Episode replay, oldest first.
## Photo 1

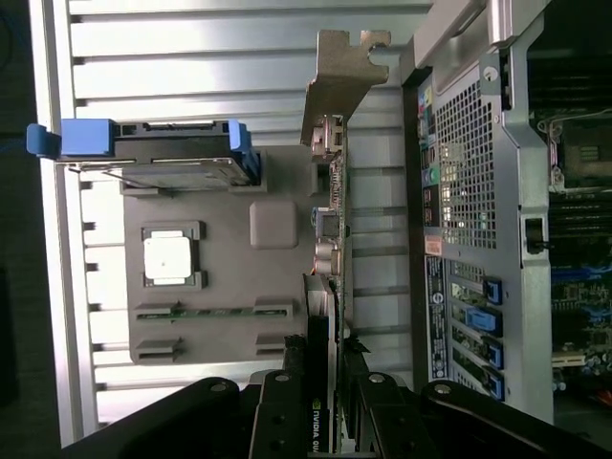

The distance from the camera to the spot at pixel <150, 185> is 313 millimetres.
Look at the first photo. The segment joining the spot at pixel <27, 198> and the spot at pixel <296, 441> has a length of 1470 millimetres.
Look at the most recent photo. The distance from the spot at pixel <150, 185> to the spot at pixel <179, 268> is 80 millimetres.
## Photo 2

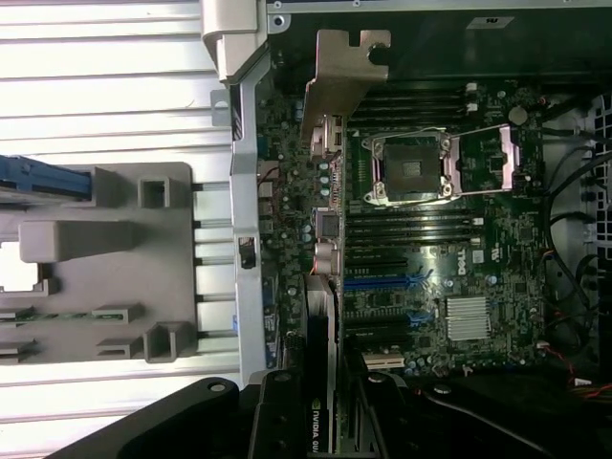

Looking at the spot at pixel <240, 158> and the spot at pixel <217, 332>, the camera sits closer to the spot at pixel <240, 158>.
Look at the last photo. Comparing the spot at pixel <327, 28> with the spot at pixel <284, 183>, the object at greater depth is the spot at pixel <284, 183>.
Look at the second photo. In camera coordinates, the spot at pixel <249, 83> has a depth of 250 millimetres.
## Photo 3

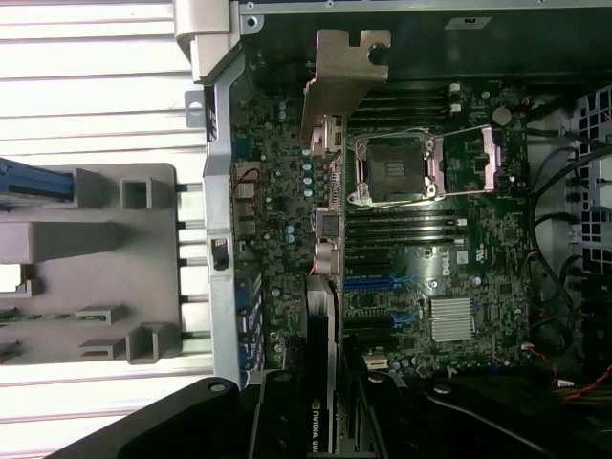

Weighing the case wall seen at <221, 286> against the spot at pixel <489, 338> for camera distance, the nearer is the case wall seen at <221, 286>.
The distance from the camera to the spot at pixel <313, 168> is 385 millimetres.
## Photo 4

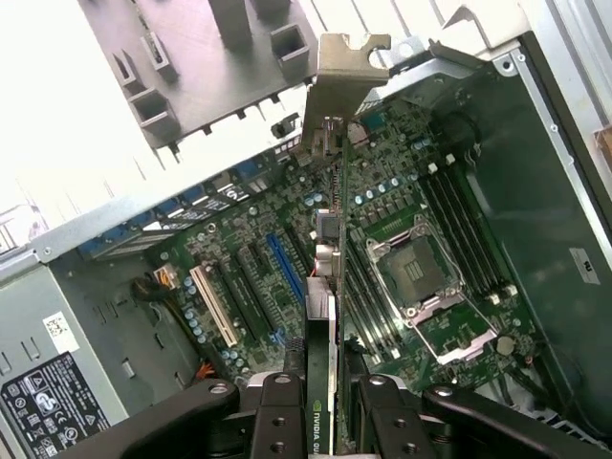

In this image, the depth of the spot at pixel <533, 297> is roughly 377 millimetres.
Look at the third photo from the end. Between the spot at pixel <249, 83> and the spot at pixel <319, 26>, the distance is 63 millimetres.
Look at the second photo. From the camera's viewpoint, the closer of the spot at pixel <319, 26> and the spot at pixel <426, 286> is the spot at pixel <319, 26>.
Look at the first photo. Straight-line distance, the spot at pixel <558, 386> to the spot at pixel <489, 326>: 200 millimetres.
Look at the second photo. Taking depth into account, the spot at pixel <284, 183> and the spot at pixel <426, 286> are 182 millimetres apart.
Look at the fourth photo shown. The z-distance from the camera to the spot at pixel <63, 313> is 234 millimetres.
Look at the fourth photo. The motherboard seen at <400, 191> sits 387 millimetres from the camera.
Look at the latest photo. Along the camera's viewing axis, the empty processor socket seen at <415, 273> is 388 millimetres out.
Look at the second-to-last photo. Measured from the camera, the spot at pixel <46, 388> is 402 millimetres away.
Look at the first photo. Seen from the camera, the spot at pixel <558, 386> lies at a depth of 362 millimetres.
